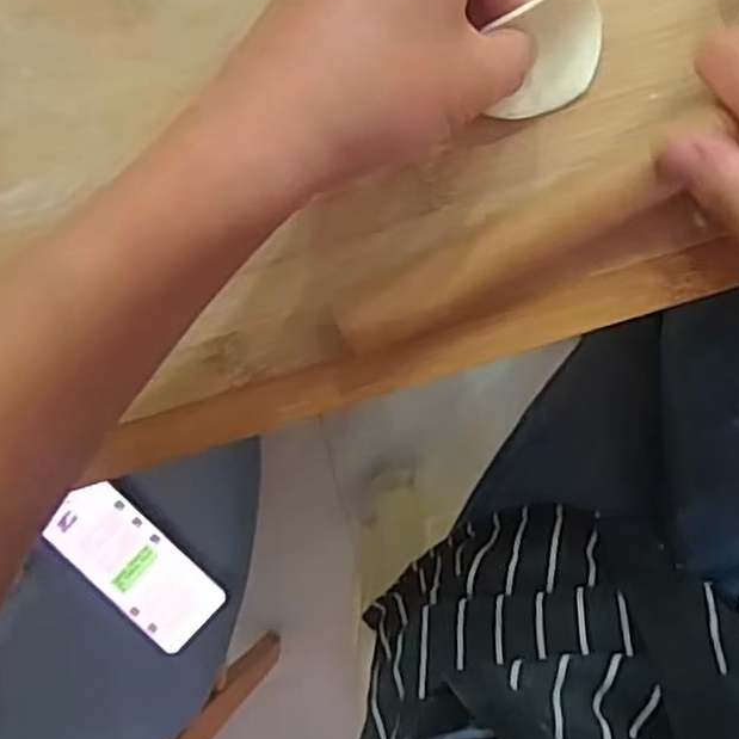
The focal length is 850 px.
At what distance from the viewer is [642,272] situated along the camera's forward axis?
330mm

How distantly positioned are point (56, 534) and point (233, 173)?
530 millimetres

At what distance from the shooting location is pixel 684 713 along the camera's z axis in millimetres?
402

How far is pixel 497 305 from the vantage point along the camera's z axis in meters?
0.32

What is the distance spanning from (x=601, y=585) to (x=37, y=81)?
0.38 m

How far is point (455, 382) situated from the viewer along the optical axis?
1069 millimetres

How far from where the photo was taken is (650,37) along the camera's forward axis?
1.050 ft

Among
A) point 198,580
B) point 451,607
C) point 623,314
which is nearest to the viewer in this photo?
point 623,314

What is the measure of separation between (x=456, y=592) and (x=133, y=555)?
29.4 centimetres

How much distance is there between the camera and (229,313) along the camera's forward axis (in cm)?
34.7

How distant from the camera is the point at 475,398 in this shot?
3.547 ft

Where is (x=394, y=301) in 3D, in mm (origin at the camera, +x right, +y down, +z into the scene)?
(10, -26, 314)

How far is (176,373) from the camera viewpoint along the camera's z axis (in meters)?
0.35

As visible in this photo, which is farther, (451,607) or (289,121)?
(451,607)

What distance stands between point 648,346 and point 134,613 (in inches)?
17.44

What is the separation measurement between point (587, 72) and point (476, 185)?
63 mm

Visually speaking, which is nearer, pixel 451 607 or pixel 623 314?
pixel 623 314

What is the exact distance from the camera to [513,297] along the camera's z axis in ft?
1.05

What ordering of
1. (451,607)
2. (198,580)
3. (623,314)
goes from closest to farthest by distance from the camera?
(623,314) → (451,607) → (198,580)

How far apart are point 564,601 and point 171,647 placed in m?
0.35

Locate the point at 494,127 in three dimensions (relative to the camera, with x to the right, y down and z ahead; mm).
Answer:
(51, -97, 329)

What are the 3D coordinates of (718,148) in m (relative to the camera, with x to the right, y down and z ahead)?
(0.121, -0.077, 0.281)

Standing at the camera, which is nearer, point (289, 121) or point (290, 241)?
point (289, 121)
